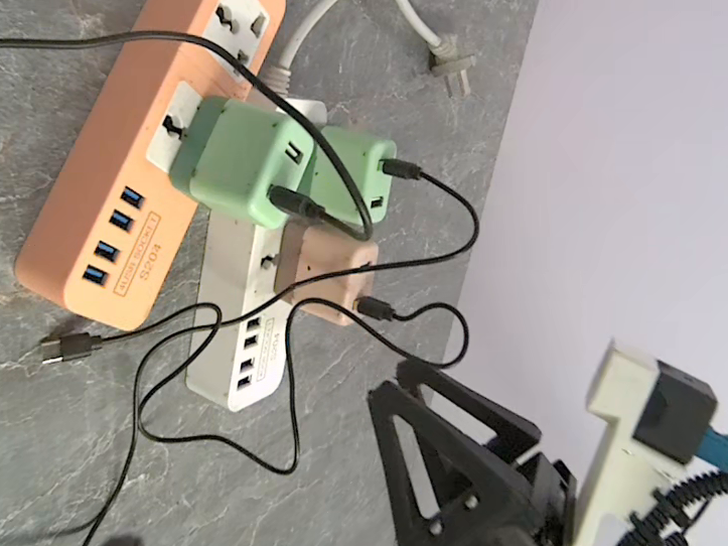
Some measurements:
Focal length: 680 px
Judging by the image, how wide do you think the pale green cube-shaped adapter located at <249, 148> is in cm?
5.1

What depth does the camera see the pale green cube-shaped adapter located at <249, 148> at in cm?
26.7

